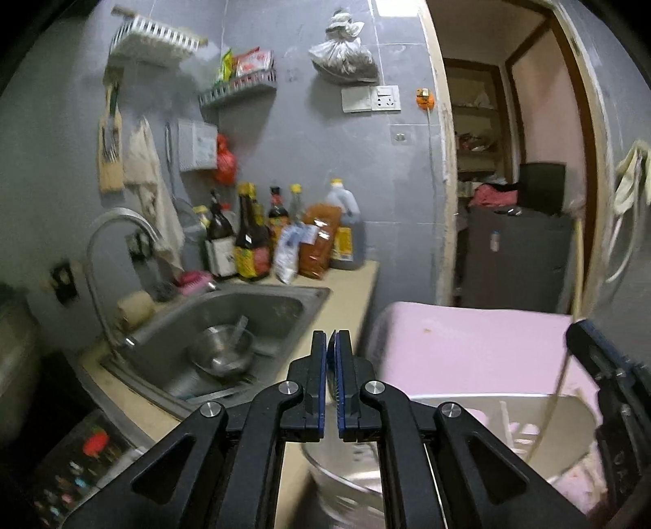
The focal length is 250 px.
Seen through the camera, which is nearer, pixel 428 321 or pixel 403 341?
pixel 403 341

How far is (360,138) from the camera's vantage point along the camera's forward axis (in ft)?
2.149

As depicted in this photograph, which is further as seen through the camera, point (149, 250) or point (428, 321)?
point (149, 250)

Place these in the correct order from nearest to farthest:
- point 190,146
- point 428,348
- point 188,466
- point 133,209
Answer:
point 188,466 < point 428,348 < point 133,209 < point 190,146

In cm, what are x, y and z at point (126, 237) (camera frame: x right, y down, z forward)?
(-49.5, -9.2, 46.4)

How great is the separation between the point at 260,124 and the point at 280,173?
19.7 cm

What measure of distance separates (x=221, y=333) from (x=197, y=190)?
1.492 ft

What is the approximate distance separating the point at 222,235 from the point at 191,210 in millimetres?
155

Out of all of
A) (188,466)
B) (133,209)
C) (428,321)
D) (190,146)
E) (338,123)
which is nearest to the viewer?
(188,466)

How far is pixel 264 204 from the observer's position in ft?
2.644

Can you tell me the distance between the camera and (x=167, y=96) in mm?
481

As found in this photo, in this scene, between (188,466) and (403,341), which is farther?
(403,341)

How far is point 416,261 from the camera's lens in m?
0.748

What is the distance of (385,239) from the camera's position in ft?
2.453

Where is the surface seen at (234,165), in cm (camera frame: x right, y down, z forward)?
(-30.4, -36.0, 73.1)

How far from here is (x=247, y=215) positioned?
628 millimetres

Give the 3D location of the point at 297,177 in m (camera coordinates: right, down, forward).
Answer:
(-0.093, -0.306, 0.747)

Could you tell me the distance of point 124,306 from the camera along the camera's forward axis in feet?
1.366

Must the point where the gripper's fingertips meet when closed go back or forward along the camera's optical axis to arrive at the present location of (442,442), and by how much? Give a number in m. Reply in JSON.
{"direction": "back", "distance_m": 0.076}

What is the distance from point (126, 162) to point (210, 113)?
402 millimetres

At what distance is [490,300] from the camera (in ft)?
3.670

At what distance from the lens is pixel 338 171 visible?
70.9 cm

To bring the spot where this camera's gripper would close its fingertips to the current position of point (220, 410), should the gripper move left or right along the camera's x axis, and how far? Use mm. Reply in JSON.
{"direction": "left", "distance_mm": 32}

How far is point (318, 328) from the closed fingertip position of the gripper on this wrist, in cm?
31.2

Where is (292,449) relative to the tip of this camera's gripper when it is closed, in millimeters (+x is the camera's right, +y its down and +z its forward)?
(-36, 147, 81)

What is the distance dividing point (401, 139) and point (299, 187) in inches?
13.39

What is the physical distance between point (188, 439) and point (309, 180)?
0.768 metres
